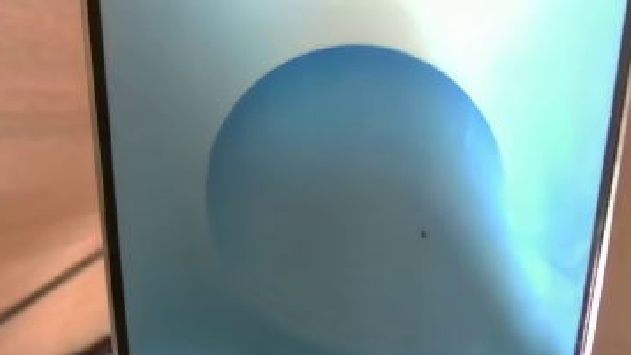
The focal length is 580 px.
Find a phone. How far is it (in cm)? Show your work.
Pixel: (363, 78)
Opposite edges: (106, 247), (603, 247)
Span in pixels = 603 - 106 = 497 px
Actual span ~ 6.9 cm
Distance = focal length * actual span / span in pixels = 580 * 6.9 / 497 = 8.1 cm
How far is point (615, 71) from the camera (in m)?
0.07
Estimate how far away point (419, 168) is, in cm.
7.6
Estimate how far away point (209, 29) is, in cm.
7.2
